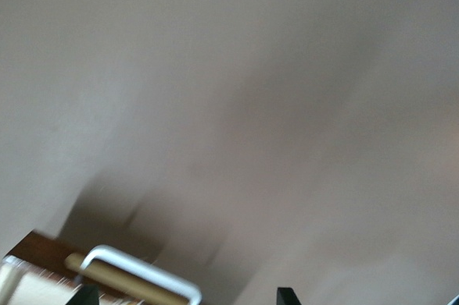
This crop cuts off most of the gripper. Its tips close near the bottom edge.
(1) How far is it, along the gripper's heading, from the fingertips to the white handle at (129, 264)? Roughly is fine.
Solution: 9 in
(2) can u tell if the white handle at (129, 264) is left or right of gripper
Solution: left
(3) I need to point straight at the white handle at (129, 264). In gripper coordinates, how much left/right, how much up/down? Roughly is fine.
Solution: 4 in left / 3 in down
